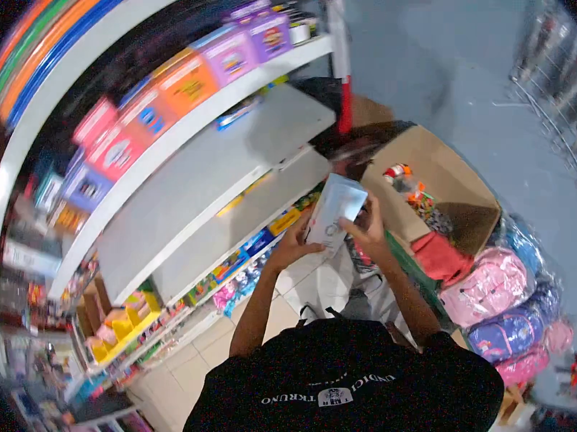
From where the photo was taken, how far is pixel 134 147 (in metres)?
0.285

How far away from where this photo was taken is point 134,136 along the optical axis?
271 millimetres

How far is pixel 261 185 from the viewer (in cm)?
86.8

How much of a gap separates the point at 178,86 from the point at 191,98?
0.033 m

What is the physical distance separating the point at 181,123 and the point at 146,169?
104 millimetres

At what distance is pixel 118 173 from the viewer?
0.949 ft

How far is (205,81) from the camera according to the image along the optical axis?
28.5cm

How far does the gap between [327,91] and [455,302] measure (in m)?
1.093

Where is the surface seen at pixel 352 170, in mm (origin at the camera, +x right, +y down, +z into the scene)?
(307, -222, 1025)

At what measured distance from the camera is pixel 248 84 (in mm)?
350

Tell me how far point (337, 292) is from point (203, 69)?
1.367m

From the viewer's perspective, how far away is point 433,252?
0.602m

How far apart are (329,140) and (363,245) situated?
708 mm

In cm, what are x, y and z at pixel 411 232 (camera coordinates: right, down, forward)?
(40.2, 5.2, 65.0)

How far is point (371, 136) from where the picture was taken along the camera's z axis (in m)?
0.903

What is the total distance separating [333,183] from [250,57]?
272mm

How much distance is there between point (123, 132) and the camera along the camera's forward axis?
0.252m

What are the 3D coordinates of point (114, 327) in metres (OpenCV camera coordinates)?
(-0.806, 0.505, 0.683)
